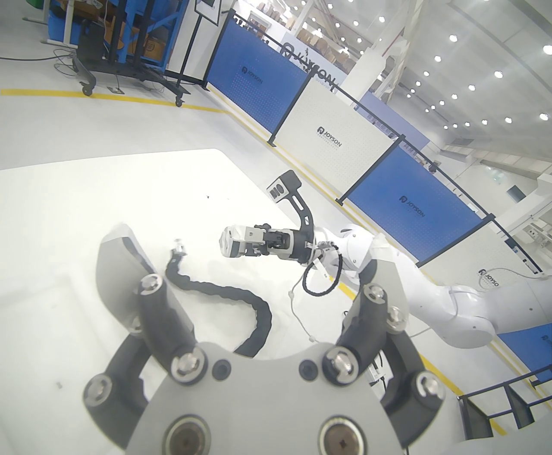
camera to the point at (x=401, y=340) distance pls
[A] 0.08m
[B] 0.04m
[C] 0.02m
A
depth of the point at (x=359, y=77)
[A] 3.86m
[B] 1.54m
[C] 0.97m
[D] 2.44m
A
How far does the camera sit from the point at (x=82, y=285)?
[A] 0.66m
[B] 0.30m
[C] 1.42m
B
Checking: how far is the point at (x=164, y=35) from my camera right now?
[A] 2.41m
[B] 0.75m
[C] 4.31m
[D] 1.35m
A
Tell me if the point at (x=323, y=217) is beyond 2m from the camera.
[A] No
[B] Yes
B
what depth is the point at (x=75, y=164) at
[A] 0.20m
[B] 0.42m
B
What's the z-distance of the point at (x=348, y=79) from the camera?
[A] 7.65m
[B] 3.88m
B
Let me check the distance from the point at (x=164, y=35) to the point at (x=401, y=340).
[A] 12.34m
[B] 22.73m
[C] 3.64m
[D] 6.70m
C
